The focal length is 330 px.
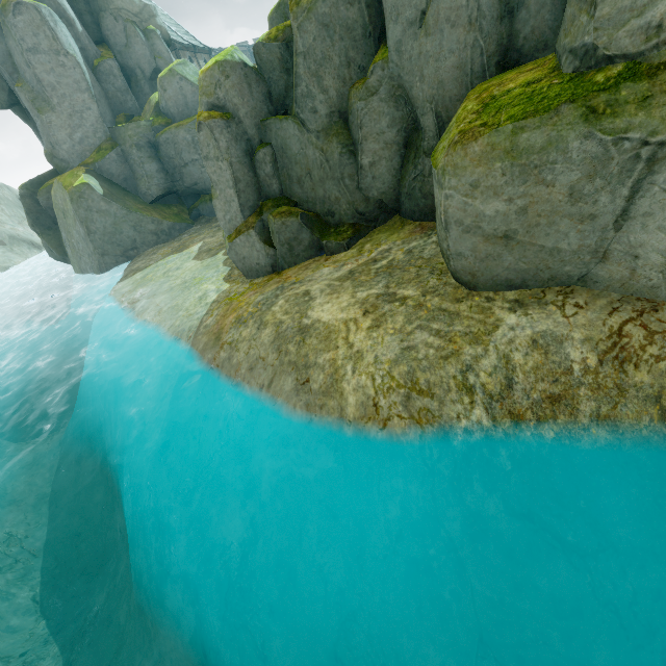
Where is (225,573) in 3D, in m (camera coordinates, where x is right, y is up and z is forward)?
(-2.09, -4.67, 6.46)

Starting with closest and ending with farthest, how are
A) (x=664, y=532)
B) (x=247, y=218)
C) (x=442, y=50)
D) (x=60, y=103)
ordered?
(x=664, y=532) < (x=442, y=50) < (x=247, y=218) < (x=60, y=103)

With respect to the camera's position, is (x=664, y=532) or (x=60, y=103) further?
(x=60, y=103)

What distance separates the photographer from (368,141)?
26.6 ft

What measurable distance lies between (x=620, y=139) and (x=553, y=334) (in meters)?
2.52

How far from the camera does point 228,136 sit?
31.2 feet

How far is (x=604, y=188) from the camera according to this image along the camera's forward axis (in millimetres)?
4324

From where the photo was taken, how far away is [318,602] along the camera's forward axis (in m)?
5.64

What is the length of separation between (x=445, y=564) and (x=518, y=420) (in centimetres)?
251

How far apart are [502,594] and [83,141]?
30.1 meters

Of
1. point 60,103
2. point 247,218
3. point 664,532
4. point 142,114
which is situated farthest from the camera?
point 142,114

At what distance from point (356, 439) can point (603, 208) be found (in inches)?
194

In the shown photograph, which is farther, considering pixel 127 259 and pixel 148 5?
pixel 148 5

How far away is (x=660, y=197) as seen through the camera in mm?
4133

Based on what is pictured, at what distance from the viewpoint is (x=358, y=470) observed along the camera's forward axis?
572 centimetres

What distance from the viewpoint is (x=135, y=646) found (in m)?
9.07

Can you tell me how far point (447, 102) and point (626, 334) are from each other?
17.2 ft

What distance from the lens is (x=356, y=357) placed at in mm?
6113

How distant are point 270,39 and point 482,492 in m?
11.5

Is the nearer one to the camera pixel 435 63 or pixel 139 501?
pixel 435 63

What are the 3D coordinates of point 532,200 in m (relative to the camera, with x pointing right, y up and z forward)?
(2.78, 1.85, 4.64)

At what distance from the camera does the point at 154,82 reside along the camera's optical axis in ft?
83.5

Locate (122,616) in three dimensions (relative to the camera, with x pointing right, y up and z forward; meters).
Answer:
(-6.20, -8.35, 9.80)
